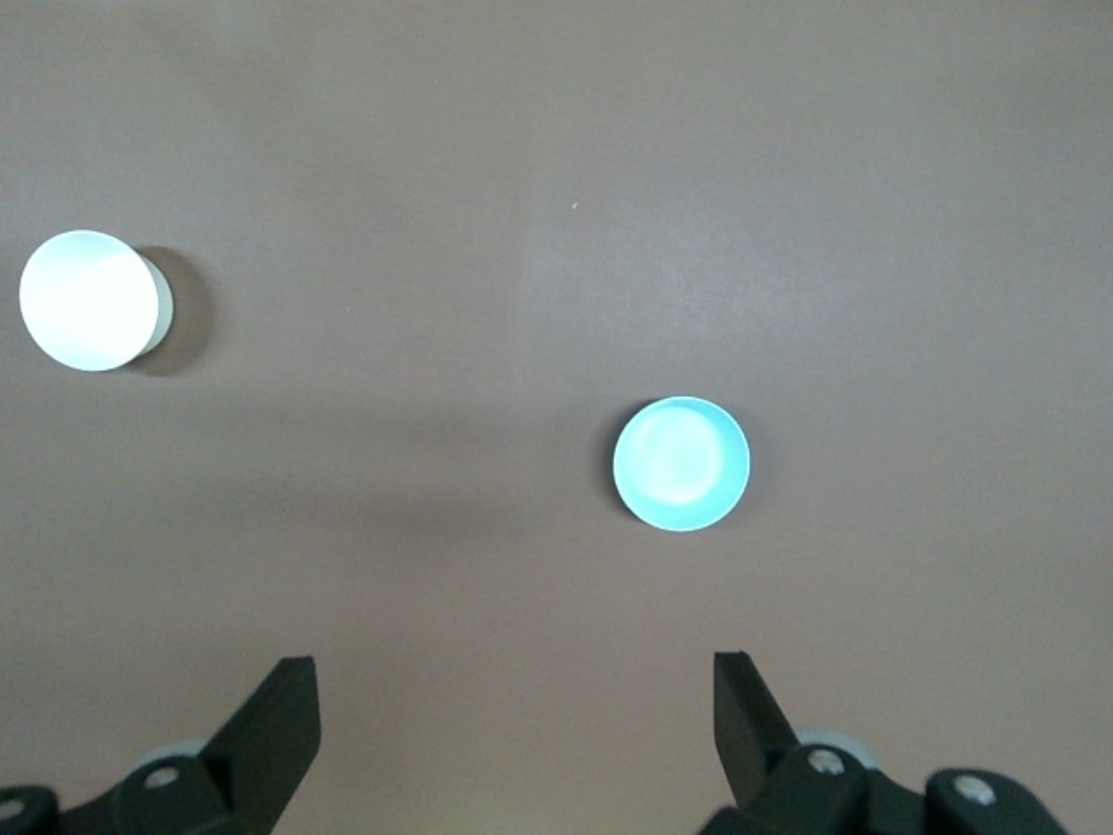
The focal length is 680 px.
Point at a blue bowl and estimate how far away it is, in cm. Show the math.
Position in the image: (680, 461)
Opposite edges: (613, 464), (750, 464)
Size in the image = 750 - 613 = 137 px
Actual size ~ 12.2 cm
Distance from the camera = focal length * actual size / size in the image = 680 * 12.2 / 137 = 60.6 cm
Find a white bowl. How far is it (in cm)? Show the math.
Position in the image: (91, 300)
Opposite edges: (30, 259), (154, 346)
Size in the image = sqrt((154 - 30)**2 + (346 - 259)**2) = 151 px
Actual size ~ 12.6 cm
Distance from the camera = focal length * actual size / size in the image = 680 * 12.6 / 151 = 56.7 cm
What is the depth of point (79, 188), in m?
0.612
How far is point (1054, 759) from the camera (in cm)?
65.5
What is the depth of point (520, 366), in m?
0.623
